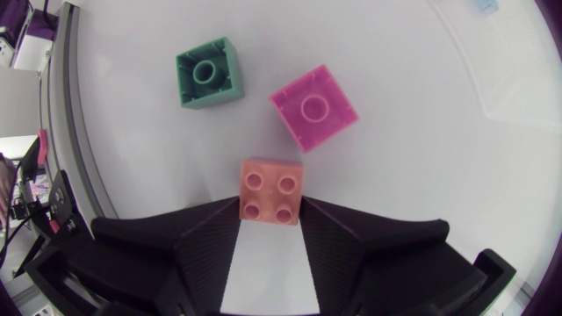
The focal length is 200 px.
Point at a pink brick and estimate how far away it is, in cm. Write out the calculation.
Location: (311, 102)
Edge pixels: (297, 80), (331, 136)
Size in the image = sqrt((331 - 297)**2 + (136 - 80)**2) = 66 px
Real size ~ 3.1 cm
Distance = focal length * real size / size in the image = 200 * 3.1 / 66 = 9.4 cm
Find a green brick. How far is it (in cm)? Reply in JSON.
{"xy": [198, 74], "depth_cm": 9.7}
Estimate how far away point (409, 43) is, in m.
0.098
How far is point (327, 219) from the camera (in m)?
0.081
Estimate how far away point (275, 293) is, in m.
0.124
